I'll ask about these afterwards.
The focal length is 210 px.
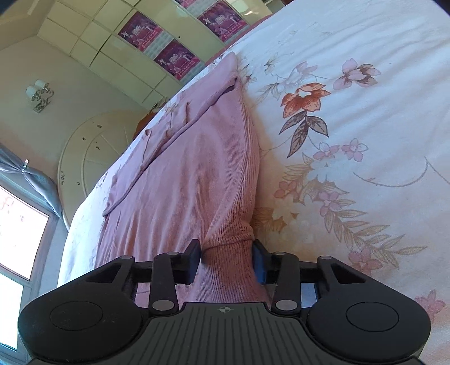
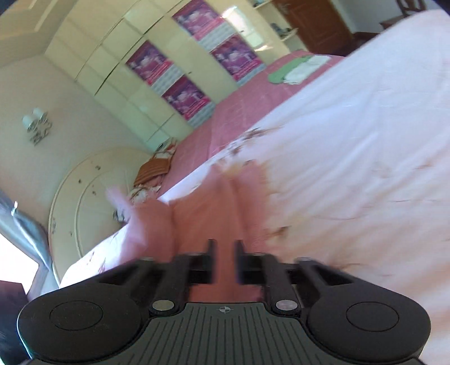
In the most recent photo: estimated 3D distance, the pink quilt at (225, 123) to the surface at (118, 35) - 169.3 cm
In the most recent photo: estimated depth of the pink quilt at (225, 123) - 126.5 cm
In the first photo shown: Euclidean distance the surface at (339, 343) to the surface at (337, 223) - 9.8 cm
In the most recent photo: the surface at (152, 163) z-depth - 170.4 cm
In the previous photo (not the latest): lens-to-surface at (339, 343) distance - 3.8 cm
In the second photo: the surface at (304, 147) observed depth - 23.1 cm
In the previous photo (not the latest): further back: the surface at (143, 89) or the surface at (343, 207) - The surface at (143, 89)
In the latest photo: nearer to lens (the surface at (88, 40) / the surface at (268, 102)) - The surface at (268, 102)
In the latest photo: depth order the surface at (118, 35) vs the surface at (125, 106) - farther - The surface at (125, 106)
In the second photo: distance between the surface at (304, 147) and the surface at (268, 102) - 90.5 cm
